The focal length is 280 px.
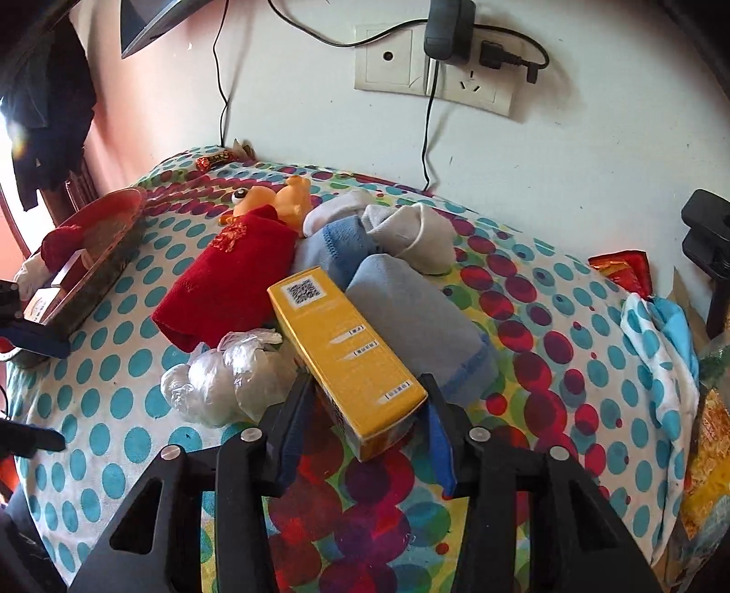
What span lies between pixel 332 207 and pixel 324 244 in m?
0.052

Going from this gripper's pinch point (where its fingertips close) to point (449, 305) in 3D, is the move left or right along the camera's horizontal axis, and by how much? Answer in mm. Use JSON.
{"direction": "right", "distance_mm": 46}

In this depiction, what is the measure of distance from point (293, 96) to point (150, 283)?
0.286 m

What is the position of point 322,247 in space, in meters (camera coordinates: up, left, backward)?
(0.035, 0.023, -0.155)

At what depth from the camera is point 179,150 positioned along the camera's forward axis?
47.7 cm

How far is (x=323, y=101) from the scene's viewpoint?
0.271 metres

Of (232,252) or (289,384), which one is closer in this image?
(289,384)

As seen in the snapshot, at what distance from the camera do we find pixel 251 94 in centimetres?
30.1

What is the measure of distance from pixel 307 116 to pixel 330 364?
33.7 centimetres

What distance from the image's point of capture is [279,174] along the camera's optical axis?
33.7cm

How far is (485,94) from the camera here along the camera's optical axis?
0.590 feet

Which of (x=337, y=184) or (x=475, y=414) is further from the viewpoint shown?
(x=337, y=184)

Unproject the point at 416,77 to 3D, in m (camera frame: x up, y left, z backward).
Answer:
(0.224, -0.052, -0.198)

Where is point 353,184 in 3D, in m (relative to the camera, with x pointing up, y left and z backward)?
(0.147, 0.012, -0.307)

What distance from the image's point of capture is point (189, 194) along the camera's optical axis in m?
0.315

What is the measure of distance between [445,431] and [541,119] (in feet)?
0.877

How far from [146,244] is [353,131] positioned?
0.900 ft

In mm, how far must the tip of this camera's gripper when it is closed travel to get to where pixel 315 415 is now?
34

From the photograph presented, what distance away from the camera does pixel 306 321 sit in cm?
11.6

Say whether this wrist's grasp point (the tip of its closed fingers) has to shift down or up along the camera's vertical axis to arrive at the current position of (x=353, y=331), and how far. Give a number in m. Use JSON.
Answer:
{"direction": "up", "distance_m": 0.028}

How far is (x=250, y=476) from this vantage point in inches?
2.39

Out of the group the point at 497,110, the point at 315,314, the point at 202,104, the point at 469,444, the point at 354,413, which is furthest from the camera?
the point at 202,104

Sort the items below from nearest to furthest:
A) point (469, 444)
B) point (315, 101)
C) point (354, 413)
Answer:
point (469, 444)
point (354, 413)
point (315, 101)

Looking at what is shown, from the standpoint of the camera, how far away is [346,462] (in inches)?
4.82

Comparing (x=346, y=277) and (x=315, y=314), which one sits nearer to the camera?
(x=315, y=314)

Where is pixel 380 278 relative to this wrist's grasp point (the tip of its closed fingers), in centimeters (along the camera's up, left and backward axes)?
(5.2, -0.8, -1.4)

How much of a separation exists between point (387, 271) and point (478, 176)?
0.189m
